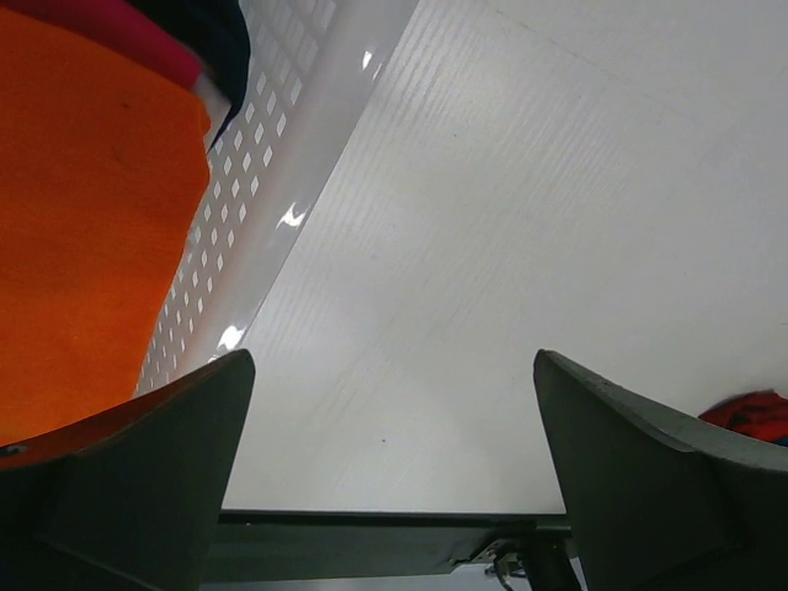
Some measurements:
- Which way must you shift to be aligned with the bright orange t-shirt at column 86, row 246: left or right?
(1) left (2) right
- (1) left
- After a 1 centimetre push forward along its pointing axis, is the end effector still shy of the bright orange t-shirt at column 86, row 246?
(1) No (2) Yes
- (2) Yes
